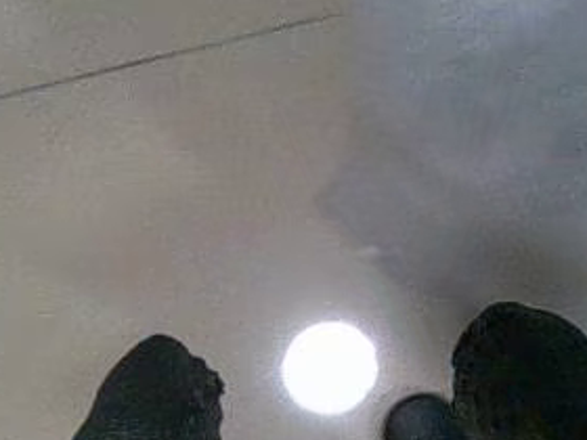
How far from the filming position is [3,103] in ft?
2.48

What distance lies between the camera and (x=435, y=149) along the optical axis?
40.9 centimetres

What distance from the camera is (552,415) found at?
7.8cm

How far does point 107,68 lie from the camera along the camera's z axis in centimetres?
74.9

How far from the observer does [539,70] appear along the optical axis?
1.107 ft

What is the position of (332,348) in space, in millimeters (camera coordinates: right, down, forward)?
(31, 103, 678)

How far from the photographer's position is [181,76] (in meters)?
0.74

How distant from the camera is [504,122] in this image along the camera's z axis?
1.196ft

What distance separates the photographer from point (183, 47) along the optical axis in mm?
743

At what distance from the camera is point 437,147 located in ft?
1.33

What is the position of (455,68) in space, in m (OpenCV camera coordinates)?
(0.066, -0.061, 0.355)
